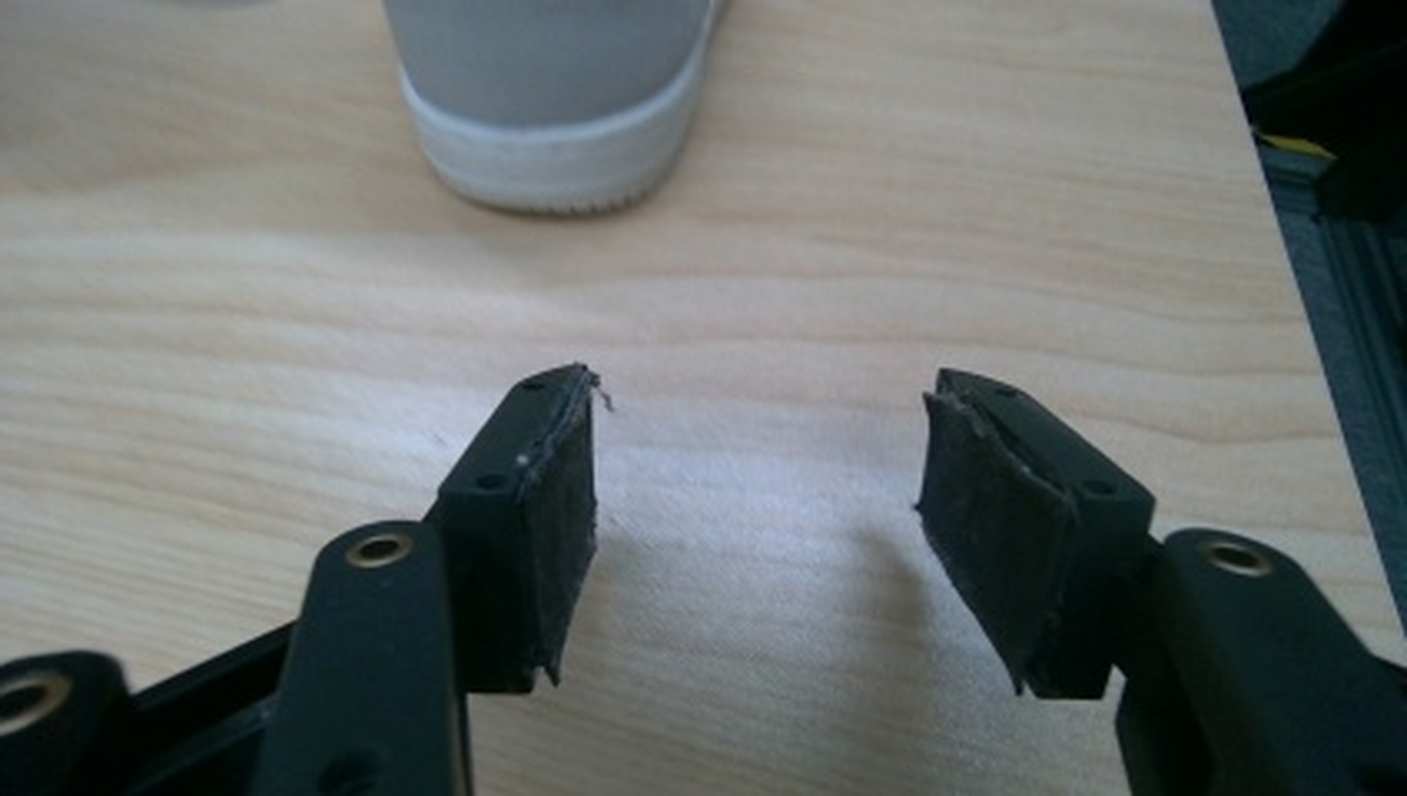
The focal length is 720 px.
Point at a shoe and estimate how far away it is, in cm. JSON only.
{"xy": [549, 84], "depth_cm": 12.5}
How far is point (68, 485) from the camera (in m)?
0.118
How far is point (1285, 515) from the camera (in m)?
0.120
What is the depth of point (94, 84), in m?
0.173
